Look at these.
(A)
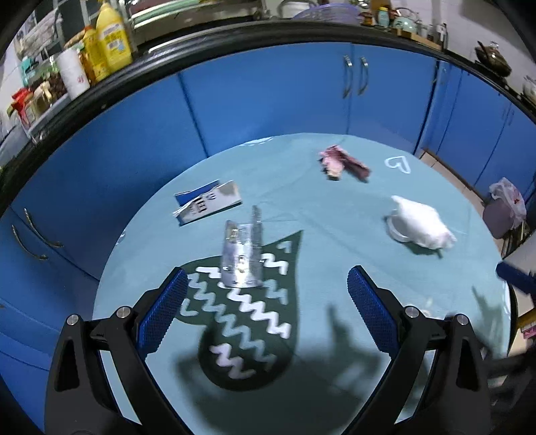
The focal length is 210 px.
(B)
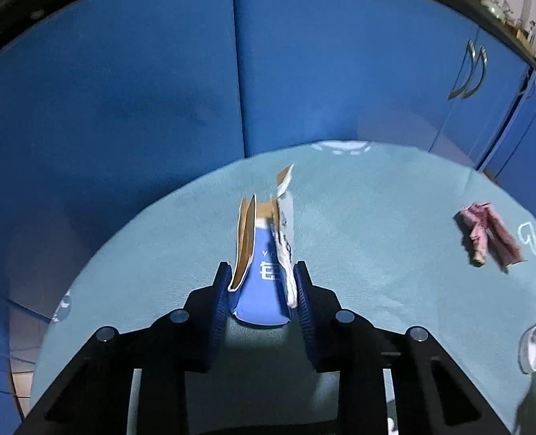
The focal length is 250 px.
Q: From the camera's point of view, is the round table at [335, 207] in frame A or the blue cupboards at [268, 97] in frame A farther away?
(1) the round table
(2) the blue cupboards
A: (2) the blue cupboards
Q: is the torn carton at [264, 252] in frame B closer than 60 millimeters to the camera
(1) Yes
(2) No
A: (2) No
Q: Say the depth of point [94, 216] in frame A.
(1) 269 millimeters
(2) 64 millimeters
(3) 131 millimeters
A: (1) 269 millimeters
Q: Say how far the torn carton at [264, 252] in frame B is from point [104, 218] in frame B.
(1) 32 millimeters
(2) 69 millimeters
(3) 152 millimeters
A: (3) 152 millimeters
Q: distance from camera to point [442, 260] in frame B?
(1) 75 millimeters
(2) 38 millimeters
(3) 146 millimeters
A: (3) 146 millimeters
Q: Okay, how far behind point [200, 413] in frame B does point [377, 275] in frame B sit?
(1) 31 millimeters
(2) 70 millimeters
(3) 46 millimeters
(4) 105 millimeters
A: (3) 46 millimeters
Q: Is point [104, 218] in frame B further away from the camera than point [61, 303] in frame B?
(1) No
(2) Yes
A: (2) Yes
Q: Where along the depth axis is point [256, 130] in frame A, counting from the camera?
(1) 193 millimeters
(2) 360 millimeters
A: (2) 360 millimeters
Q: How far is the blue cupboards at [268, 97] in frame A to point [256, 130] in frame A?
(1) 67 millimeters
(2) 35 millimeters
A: (1) 67 millimeters
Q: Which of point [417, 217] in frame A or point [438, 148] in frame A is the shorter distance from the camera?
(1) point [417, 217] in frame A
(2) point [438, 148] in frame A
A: (1) point [417, 217] in frame A
